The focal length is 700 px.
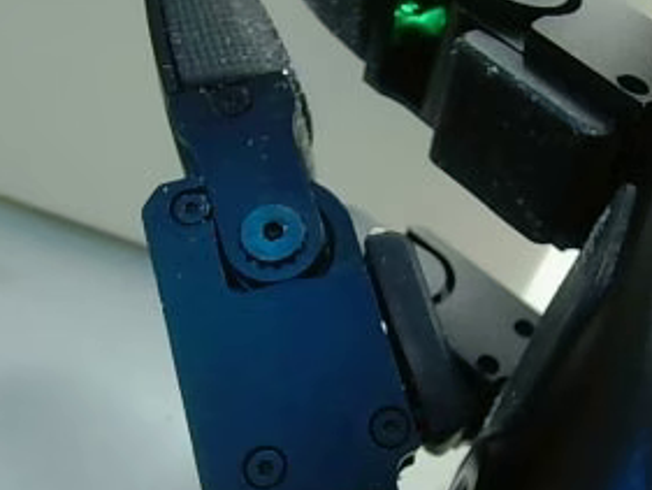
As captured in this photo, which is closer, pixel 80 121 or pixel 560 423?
pixel 560 423

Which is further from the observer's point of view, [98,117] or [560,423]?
[98,117]

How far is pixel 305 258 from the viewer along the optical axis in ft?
0.248

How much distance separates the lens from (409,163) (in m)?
0.200

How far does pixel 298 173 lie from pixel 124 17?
0.132m

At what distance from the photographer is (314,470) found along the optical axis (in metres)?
0.071

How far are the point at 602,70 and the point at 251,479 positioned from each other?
0.060 meters

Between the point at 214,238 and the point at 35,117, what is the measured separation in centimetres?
15.1

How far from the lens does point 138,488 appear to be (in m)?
0.159

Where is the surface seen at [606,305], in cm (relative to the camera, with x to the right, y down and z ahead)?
(2.4, 0.5, 5.7)

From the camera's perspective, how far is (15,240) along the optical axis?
0.217 metres

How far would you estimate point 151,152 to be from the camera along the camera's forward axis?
0.691 feet

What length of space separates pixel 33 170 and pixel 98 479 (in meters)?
0.098

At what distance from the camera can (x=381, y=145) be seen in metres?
0.199

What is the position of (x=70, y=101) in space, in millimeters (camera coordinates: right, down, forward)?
(-67, -38, 206)

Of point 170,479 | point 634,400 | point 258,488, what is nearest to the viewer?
point 634,400

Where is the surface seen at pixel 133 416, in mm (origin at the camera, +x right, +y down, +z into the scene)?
(-46, 42, 176)

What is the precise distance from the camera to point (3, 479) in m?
0.153

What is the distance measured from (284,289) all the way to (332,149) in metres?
0.130

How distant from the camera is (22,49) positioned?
0.658 feet

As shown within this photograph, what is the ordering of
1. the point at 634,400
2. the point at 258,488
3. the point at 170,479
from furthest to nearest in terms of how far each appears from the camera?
the point at 170,479, the point at 258,488, the point at 634,400

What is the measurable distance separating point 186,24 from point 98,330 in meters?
0.128
